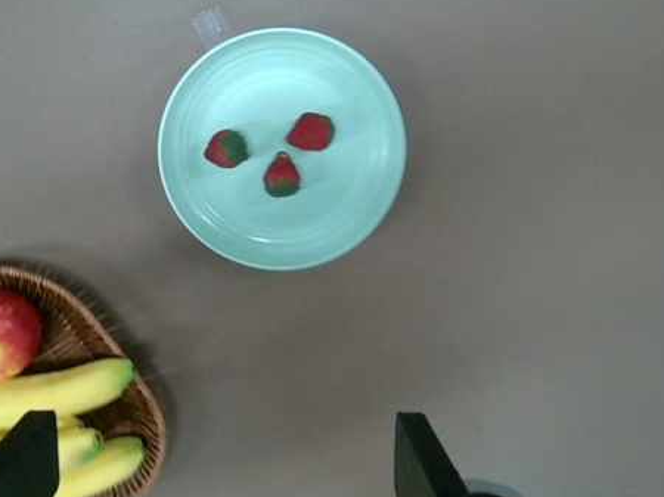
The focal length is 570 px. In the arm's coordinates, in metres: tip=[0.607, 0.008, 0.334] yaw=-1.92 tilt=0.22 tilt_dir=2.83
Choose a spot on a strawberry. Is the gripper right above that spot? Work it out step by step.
Strawberry: at (281, 179)
Going straight down, the gripper lands at: (248, 162)
Offset right in the picture ≈ 0.026 m
Offset up in the picture ≈ -0.008 m
Picture right, in the arm's axes = (cos(yaw), sin(yaw)) = (cos(-1.92), sin(-1.92)) = (-0.342, -0.940)
Picture up, in the arm's axes = (-sin(yaw), cos(yaw)) = (0.940, -0.342)
Move = offset right × picture right + offset up × picture up = 0.026 × (-0.342, -0.940) + (-0.008) × (0.940, -0.342) = (-0.016, -0.022) m
Goal = tip + move = (0.607, 0.008) + (-0.016, -0.022) = (0.591, -0.014) m
Length of the move = √((-0.016)² + (-0.022)²) = 0.027 m
Lined up (within 0.02 m)? 0.027 ≥ 0.02, so no
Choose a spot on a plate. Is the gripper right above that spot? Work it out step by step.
Plate: at (264, 77)
Going straight down, the gripper lands at: (248, 162)
Offset right in the picture ≈ 0.015 m
Offset up in the picture ≈ 0.070 m
Picture right, in the arm's axes = (cos(yaw), sin(yaw)) = (cos(-1.92), sin(-1.92)) = (-0.342, -0.940)
Picture up, in the arm's axes = (-sin(yaw), cos(yaw)) = (0.940, -0.342)
Move = offset right × picture right + offset up × picture up = 0.015 × (-0.342, -0.940) + 0.070 × (0.940, -0.342) = (0.061, -0.038) m
Goal = tip + move = (0.607, 0.008) + (0.061, -0.038) = (0.668, -0.030) m
Length of the move = √(0.061² + (-0.038)²) = 0.072 m
Lined up (within 0.02 m)? 0.072 ≥ 0.02, so no
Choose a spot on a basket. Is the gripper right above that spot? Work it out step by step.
Basket: at (77, 338)
Going straight down, the gripper lands at: (248, 162)
Offset right in the picture ≈ -0.158 m
Offset up in the picture ≈ -0.156 m
Picture right, in the arm's axes = (cos(yaw), sin(yaw)) = (cos(-1.92), sin(-1.92)) = (-0.342, -0.940)
Picture up, in the arm's axes = (-sin(yaw), cos(yaw)) = (0.940, -0.342)
Move = offset right × picture right + offset up × picture up = -0.158 × (-0.342, -0.940) + (-0.156) × (0.940, -0.342) = (-0.093, 0.202) m
Goal = tip + move = (0.607, 0.008) + (-0.093, 0.202) = (0.514, 0.210) m
Length of the move = √((-0.093)² + 0.202²) = 0.222 m
Lined up (within 0.02 m)? 0.222 ≥ 0.02, so no
